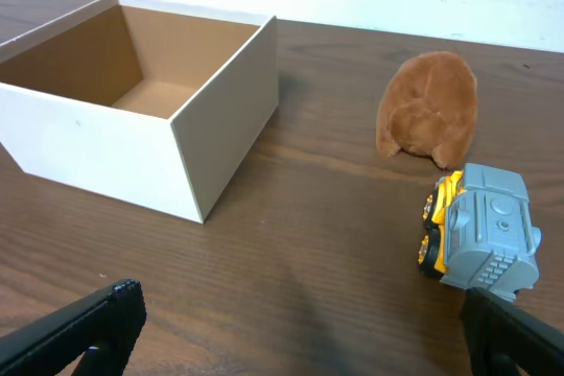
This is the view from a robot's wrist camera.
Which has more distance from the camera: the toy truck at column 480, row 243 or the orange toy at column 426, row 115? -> My answer is the orange toy.
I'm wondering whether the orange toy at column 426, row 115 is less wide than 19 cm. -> yes
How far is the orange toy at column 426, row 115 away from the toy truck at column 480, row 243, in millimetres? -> Approximately 146 mm.
